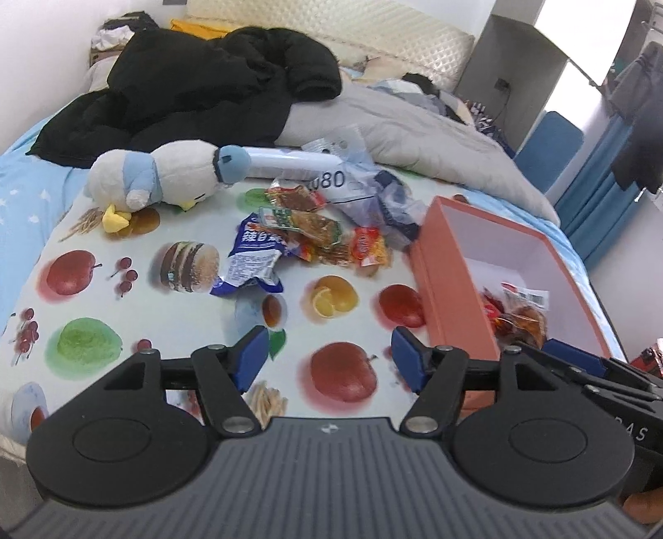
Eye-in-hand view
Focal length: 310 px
I'm wondering how far the white-and-blue plush bird @ (166, 178) is from the green-and-orange packet @ (309, 226). [inches]
Approx. 9.2 inches
How far is the pink box @ (452, 290) from where the picture was taken (inches)?
Approx. 15.9 inches
Is the black jacket @ (199, 91) farther from the camera than the fruit-print cloth @ (83, 299), or is it the other way around?
The black jacket
what depth is the green-and-orange packet @ (309, 226) at
[inches]
Approx. 19.1 inches
how far the black jacket @ (199, 91) from the grey duvet @ (414, 137)
[inches]
Approx. 23.4 inches
Could you check if the white tube @ (290, 160) is closer to the camera than 10 inches? (Y/N)
N
